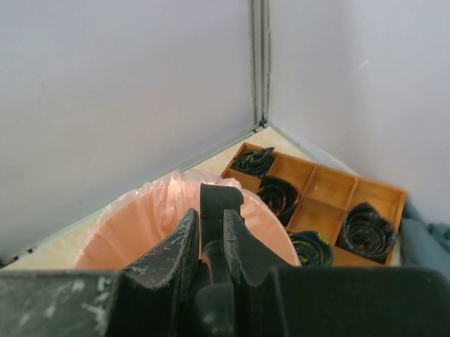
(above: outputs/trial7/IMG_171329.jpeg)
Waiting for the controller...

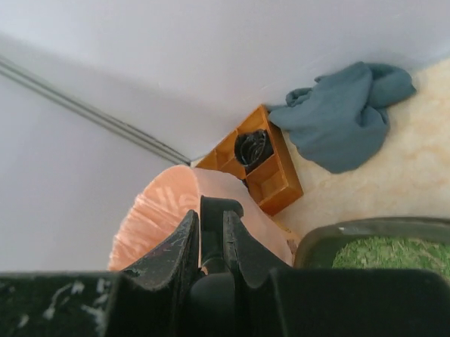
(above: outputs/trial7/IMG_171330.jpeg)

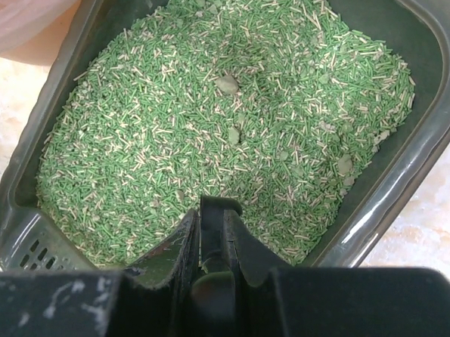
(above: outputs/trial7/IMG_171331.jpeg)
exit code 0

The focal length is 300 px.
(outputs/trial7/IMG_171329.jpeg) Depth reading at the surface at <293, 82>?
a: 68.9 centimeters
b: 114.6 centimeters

a

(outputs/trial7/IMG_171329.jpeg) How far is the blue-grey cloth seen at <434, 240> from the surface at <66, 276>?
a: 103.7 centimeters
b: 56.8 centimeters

b

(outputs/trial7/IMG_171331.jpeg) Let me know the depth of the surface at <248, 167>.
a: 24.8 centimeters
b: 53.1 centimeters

a

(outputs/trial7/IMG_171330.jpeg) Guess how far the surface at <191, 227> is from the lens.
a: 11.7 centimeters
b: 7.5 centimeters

a

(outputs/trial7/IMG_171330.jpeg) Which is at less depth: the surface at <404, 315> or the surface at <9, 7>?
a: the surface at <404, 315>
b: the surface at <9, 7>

a

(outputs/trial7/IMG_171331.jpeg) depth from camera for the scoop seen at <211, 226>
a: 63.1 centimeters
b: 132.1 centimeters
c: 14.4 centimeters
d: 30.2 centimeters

c

